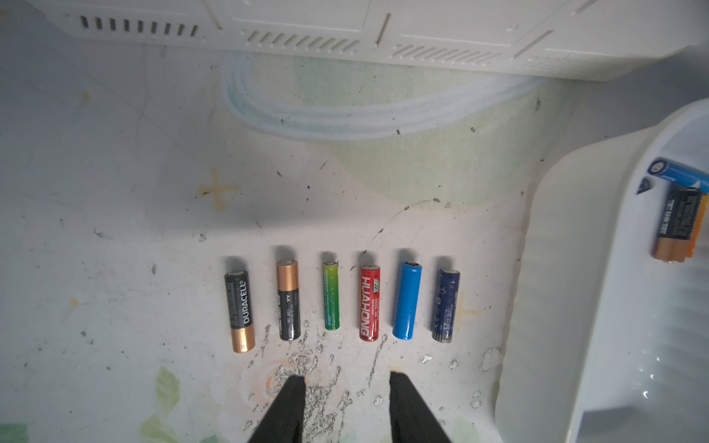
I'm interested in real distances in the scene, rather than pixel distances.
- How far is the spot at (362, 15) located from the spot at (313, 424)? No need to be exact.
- Roughly 24cm.
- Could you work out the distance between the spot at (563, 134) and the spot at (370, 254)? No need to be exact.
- About 15cm.
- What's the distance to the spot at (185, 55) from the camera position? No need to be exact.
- About 14cm from the camera.
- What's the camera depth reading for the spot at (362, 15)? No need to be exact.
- It's 11cm away.
